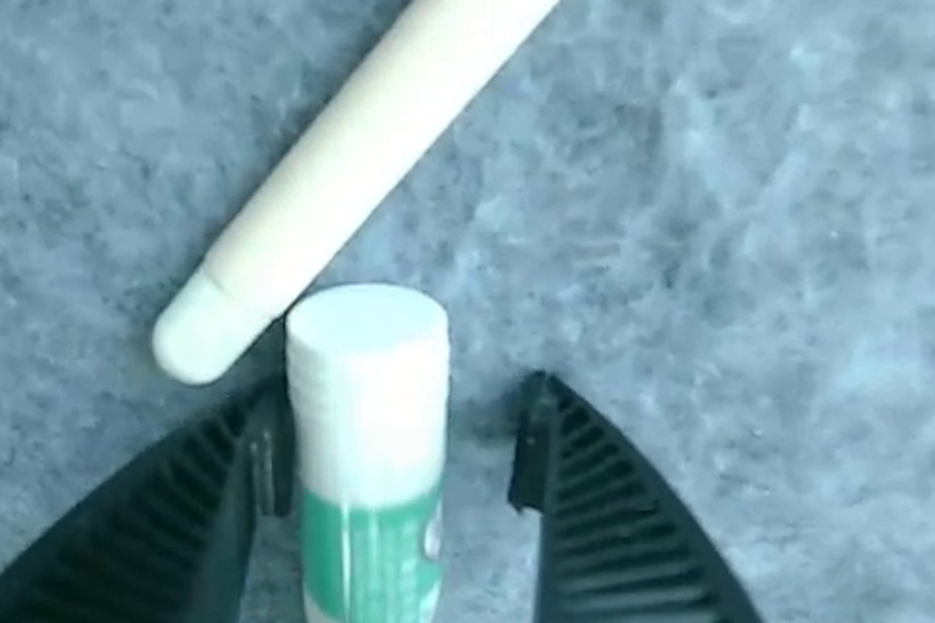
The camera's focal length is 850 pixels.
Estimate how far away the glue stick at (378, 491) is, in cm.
10.6
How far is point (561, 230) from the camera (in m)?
0.110
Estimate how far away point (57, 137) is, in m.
0.107
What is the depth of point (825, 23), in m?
0.100
